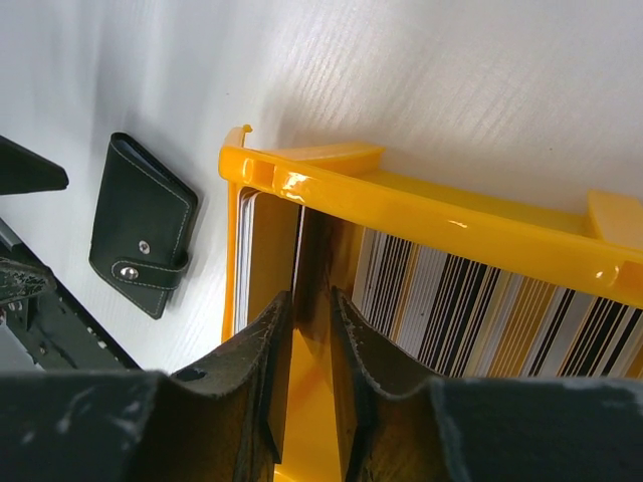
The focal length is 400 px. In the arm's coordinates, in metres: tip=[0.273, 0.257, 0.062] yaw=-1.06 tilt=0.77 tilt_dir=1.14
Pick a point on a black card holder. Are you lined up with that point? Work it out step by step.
Black card holder: at (146, 210)
Spot straight below the gripper: (347, 273)
Gap right in the image ≈ -0.140 m
Gap up in the image ≈ 0.013 m
Image right, in the arm's axes = (cos(yaw), sin(yaw)) = (cos(-1.06), sin(-1.06)) = (0.489, -0.872)
Image up, in the arm's axes = (-sin(yaw), cos(yaw)) = (0.872, 0.489)
Move = gap right · image right + gap up · image up = -0.140 · (0.489, -0.872) + 0.013 · (0.872, 0.489) = (-0.057, 0.128) m
Goal = tip + move = (0.273, 0.257) + (-0.057, 0.128) = (0.216, 0.385) m
Length of the move = √((-0.057)² + 0.128²) = 0.140 m
Lined up (within 0.02 m)? 0.140 ≥ 0.02, so no
